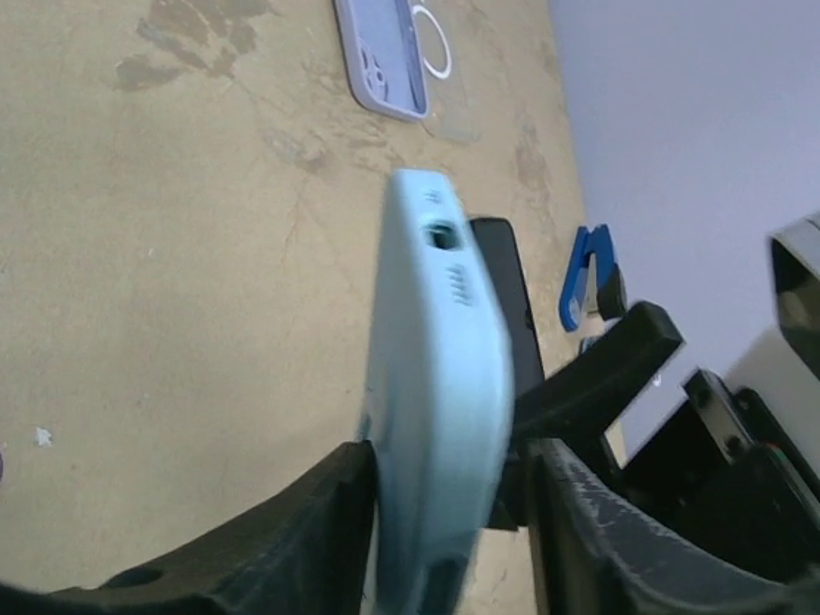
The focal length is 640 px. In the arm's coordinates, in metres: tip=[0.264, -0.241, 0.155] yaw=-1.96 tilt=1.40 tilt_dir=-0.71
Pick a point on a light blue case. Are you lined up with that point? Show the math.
Light blue case: pixel (437, 414)
Going straight down, the gripper lands at: (90, 496)
Offset right in the image: about -0.049 m, after correcting for the viewing angle (in raw pixels, the point is right of the landing spot)
Offset up in the image: about -0.007 m, after correcting for the viewing angle (in raw pixels, the point is above the landing spot)
Image right, in the arm's axes = (cos(yaw), sin(yaw)) = (cos(-1.96), sin(-1.96)) = (-0.379, -0.925)
Image up, in the arm's axes = (-sin(yaw), cos(yaw)) = (0.925, -0.379)
Move = offset right * image right + offset up * image up = -0.049 * (-0.379, -0.925) + (-0.007) * (0.925, -0.379) = (0.012, 0.048) m
Goal = tip + move = (0.264, -0.241) + (0.012, 0.048) = (0.276, -0.193) m
Distance to move = sqrt(0.012^2 + 0.048^2) = 0.049 m
Lined up (within 0.02 m)? 0.049 >= 0.02, so no
